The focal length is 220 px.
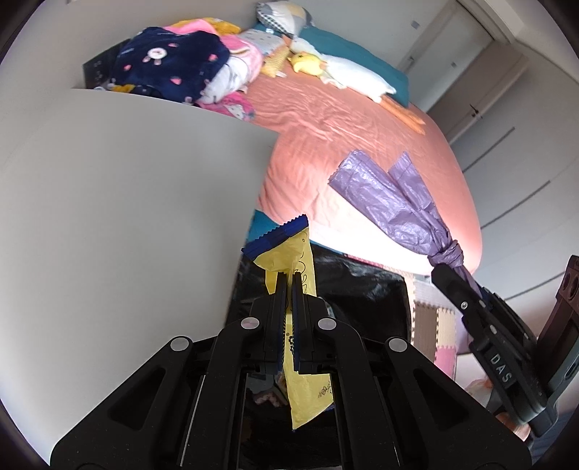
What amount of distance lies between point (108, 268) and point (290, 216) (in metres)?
0.822

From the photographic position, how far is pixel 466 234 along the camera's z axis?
98.0 cm

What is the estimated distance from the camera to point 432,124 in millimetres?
1593

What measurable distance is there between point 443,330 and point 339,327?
175.3cm

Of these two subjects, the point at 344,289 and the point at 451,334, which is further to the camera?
the point at 451,334

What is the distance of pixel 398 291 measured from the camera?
1.258 feet

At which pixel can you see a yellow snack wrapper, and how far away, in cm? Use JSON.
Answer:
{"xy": [290, 250], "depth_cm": 12.1}

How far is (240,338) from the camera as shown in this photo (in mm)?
70

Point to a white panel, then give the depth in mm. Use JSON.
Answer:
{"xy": [127, 203], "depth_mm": 199}

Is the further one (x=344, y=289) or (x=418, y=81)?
(x=418, y=81)

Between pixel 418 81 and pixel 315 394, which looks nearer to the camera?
pixel 315 394

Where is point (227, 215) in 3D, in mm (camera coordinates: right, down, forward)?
(-69, -16, 240)

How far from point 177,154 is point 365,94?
1.429m

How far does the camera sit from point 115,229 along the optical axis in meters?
0.184

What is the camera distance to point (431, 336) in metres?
1.171

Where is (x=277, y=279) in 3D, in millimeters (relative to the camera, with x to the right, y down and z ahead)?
(-7, 25, 113)

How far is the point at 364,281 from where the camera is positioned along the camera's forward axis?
404 millimetres

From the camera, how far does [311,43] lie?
1.162 metres

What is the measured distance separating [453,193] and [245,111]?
1.265 meters
